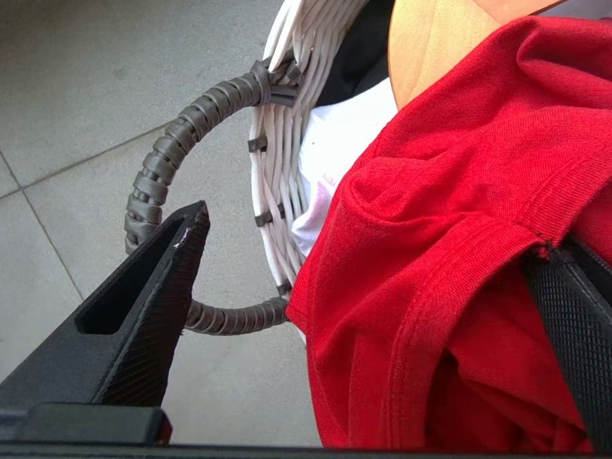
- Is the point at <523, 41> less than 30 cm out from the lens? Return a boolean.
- True
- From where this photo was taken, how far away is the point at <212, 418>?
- 0.750 m.
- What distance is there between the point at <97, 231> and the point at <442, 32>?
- 0.653 m.
